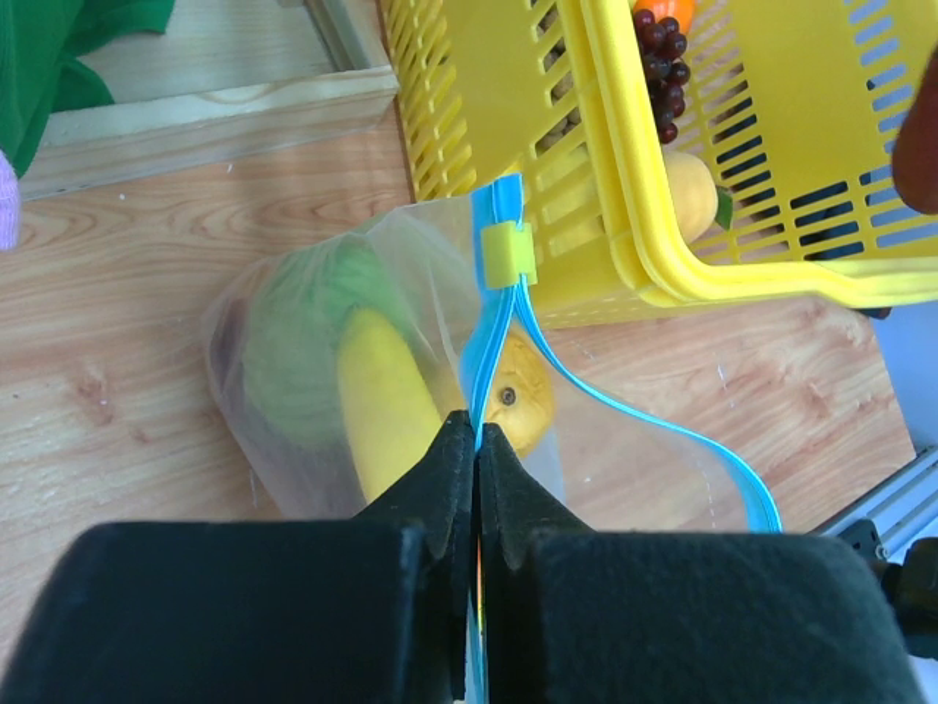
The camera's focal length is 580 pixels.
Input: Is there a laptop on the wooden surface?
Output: No, there isn't.
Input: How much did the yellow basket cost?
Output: I can't tell the basket's price from a photo.
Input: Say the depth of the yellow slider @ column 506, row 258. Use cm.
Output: 12.4 cm.
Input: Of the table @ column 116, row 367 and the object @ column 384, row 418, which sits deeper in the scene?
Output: The table.
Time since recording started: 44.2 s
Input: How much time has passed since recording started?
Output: 44.2 s have passed since recording started.
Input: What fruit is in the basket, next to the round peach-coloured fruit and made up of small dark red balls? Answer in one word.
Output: Grapes
